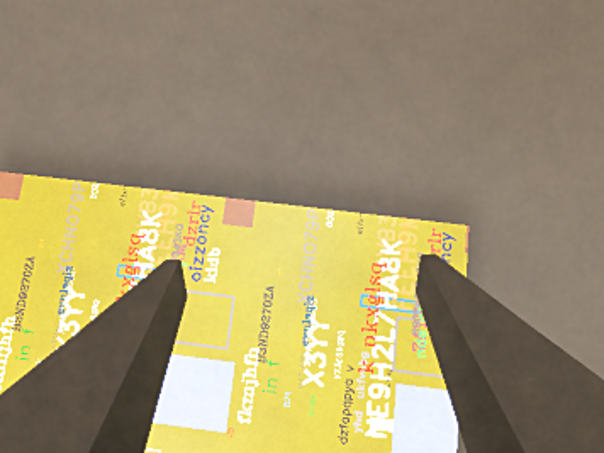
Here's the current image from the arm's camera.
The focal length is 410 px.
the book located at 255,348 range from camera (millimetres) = 182
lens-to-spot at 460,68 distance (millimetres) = 185
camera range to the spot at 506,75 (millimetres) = 184
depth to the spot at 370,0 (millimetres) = 184
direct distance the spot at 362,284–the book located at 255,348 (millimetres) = 52
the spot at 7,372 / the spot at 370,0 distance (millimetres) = 233
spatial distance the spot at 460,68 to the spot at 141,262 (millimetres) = 172
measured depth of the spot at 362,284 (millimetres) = 180
